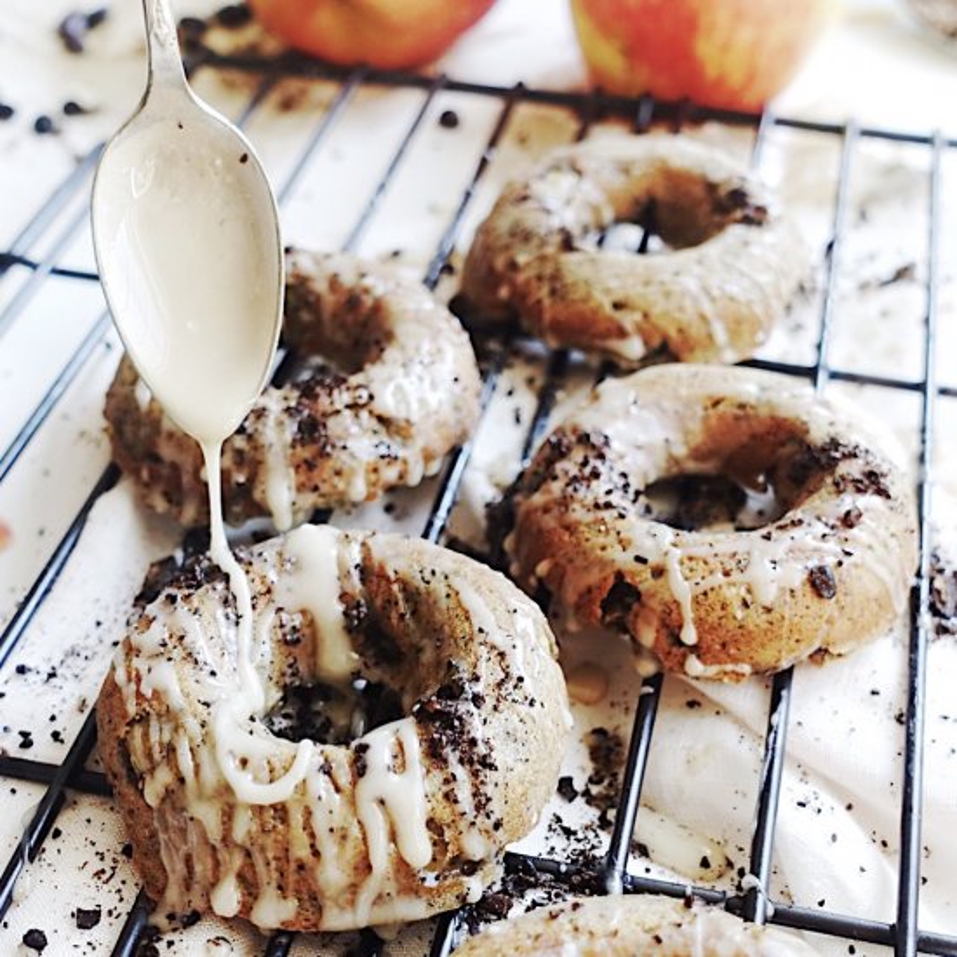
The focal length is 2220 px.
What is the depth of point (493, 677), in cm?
38.6
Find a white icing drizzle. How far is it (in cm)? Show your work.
Location: (247, 675)
Endpoints: (209, 442), (261, 801)
Size in pixels = √((261 - 209)² + (801 - 442)²) = 363 px
True size ≈ 6.2 cm
Depth = focal length · true size / size in pixels = 2220 · 6.2 / 363 = 37.9 cm
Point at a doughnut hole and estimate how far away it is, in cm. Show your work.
Location: (738, 477)
Endpoints: (642, 512), (832, 451)
Size in pixels = √((832 - 642)² + (512 - 451)²) = 200 px
True size ≈ 4.1 cm
Depth = focal length · true size / size in pixels = 2220 · 4.1 / 200 = 45.5 cm
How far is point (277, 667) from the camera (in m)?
0.405
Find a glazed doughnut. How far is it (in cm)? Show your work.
Location: (331, 794)
Endpoints: (112, 783), (561, 679)
Size in pixels = √((561 - 112)² + (783 - 679)²) = 461 px
True size ≈ 7.9 cm
Depth = focal length · true size / size in pixels = 2220 · 7.9 / 461 = 38.0 cm
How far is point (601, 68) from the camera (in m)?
0.590
